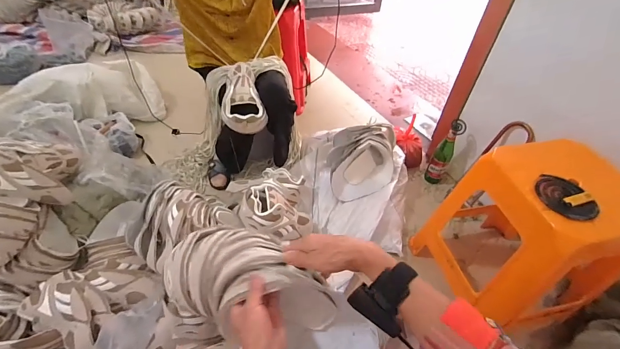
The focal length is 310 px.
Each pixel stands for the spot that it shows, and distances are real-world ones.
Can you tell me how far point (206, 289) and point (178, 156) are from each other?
93.3 cm

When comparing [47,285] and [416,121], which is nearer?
[47,285]

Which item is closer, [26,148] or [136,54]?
[26,148]

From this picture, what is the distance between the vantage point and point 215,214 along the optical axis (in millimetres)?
852

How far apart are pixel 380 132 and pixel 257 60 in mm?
545

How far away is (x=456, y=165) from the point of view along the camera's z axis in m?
1.35

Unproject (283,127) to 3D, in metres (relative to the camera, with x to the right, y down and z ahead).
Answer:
(-0.095, -0.169, 1.118)

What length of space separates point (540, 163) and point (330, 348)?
645mm

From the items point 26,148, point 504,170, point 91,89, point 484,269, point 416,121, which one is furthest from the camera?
point 416,121

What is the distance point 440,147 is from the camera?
128.8 centimetres

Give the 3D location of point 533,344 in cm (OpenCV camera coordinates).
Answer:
(69.1, 52.7, 95.5)

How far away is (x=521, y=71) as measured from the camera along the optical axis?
102.3 centimetres

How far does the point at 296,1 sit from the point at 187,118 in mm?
806

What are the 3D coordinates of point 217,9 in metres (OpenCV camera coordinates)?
(-0.326, -0.582, 1.089)

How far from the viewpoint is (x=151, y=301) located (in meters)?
0.76

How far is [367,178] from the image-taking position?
3.947 feet

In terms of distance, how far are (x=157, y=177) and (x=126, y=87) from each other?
1.913ft

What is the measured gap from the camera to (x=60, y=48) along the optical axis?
1.91 meters

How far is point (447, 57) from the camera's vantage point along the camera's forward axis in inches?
93.58

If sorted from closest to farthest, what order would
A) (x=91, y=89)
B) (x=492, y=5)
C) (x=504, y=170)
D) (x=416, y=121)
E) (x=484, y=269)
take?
(x=504, y=170) < (x=492, y=5) < (x=484, y=269) < (x=91, y=89) < (x=416, y=121)

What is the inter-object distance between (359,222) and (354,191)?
141 mm

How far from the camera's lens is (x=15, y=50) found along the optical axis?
1.75 metres

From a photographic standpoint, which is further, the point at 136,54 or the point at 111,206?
the point at 136,54
